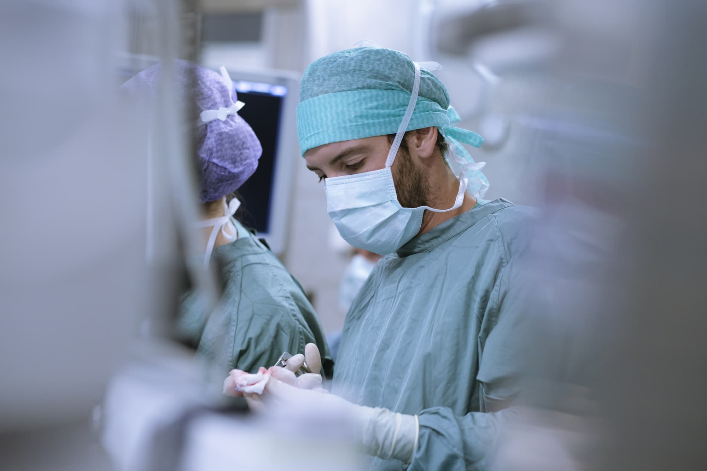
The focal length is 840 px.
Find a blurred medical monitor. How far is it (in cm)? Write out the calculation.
Position in the image: (274, 142)
Opposite edges: (233, 69), (284, 248)
Apparent size = sqrt((284 - 233)**2 + (248 - 69)**2) = 186 px
Real size ~ 34.4 cm
Depth = focal length * real size / apparent size = 840 * 34.4 / 186 = 155.4 cm
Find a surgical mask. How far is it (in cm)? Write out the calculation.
Position in the image: (379, 199)
Opposite edges: (348, 242), (419, 66)
Apparent size = sqrt((419 - 348)**2 + (242 - 66)**2) = 190 px
Real size ~ 24.1 cm
Depth = focal length * real size / apparent size = 840 * 24.1 / 190 = 106.5 cm
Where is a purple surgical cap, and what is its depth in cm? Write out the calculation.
Position in the image: (215, 134)
Opposite edges: (174, 61), (244, 181)
Apparent size = sqrt((244 - 174)**2 + (181 - 61)**2) = 139 px
Real size ~ 19.5 cm
Depth = focal length * real size / apparent size = 840 * 19.5 / 139 = 117.8 cm
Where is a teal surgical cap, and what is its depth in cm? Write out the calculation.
Position in the image: (374, 102)
Opposite edges: (301, 83), (482, 139)
Apparent size = sqrt((482 - 301)**2 + (139 - 83)**2) = 189 px
Real size ~ 23.6 cm
Depth = focal length * real size / apparent size = 840 * 23.6 / 189 = 104.9 cm
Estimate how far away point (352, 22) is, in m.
1.80
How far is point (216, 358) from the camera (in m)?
0.65
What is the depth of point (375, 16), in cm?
178.0
